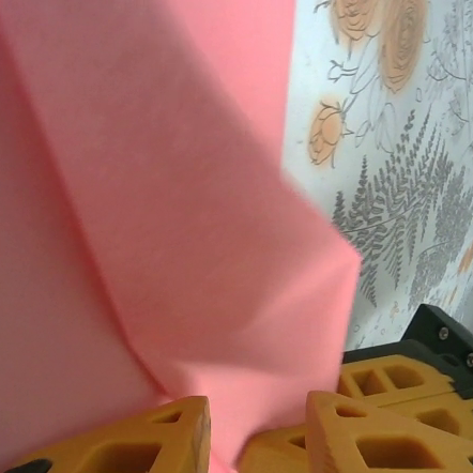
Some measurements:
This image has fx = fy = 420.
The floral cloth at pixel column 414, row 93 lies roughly 14.5 cm from the fingertips.
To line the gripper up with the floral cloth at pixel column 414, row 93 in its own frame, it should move 6.5 cm right and 5.9 cm up.
